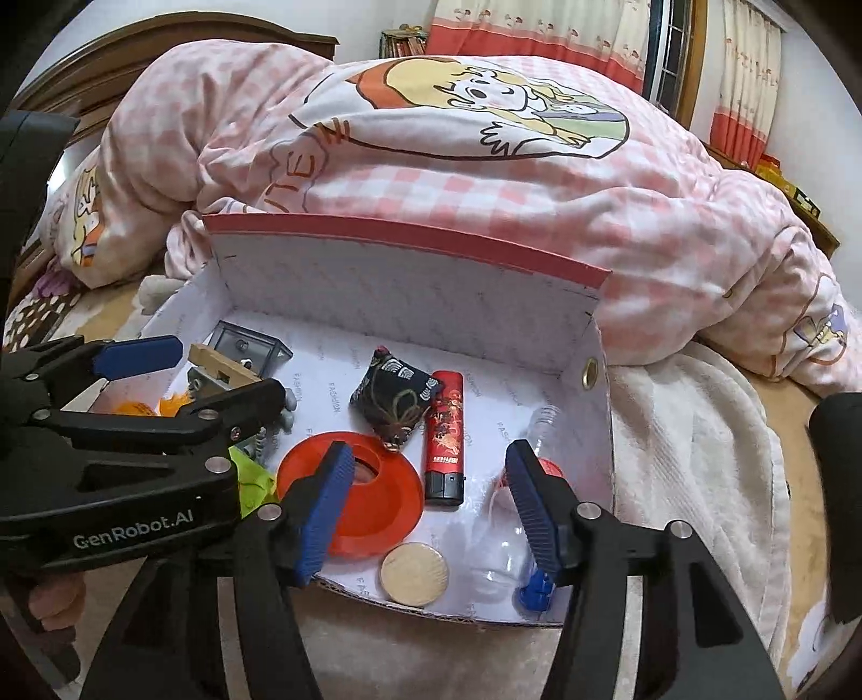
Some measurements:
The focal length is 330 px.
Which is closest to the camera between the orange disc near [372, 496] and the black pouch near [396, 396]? the orange disc
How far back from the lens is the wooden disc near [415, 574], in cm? approximately 12.3 cm
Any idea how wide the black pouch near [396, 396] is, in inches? approximately 1.5 in
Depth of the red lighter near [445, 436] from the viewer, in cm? approximately 17.1 cm
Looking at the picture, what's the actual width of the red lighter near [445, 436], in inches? approximately 0.8 in
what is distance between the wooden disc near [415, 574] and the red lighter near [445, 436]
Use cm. approximately 7.3 cm
